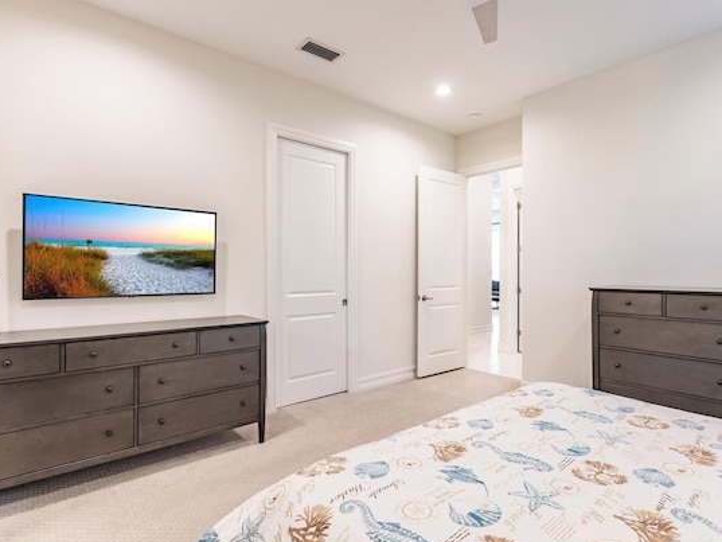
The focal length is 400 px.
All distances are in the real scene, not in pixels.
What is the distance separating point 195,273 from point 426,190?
2.60 m

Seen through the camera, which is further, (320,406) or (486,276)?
(486,276)

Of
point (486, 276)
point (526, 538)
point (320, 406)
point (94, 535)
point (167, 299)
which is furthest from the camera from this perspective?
point (486, 276)

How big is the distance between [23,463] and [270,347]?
1.67 metres

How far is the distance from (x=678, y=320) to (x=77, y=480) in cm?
370

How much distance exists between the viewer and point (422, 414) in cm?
334

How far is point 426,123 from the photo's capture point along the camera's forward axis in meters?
4.59

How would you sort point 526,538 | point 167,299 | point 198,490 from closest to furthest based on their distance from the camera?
point 526,538 < point 198,490 < point 167,299

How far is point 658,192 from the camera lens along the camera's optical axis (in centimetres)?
303

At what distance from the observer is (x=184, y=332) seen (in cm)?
255

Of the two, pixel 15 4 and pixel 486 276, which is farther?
pixel 486 276

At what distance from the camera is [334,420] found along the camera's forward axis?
10.7ft

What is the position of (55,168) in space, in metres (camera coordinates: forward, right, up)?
(2.54, -1.85, 0.62)

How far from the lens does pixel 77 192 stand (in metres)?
2.61

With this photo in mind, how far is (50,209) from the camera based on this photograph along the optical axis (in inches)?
97.2

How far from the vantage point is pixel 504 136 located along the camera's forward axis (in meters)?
4.45

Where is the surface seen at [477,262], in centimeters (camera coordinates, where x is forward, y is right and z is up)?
(757, 223, 16)

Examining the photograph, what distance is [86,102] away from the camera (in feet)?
8.63

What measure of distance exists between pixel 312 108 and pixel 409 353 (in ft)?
8.87

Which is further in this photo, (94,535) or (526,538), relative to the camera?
(94,535)

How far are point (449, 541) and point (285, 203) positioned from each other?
3.03 m

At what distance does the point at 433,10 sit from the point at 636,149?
77.9 inches

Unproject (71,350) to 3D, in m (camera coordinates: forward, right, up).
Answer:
(2.19, -1.50, -0.41)
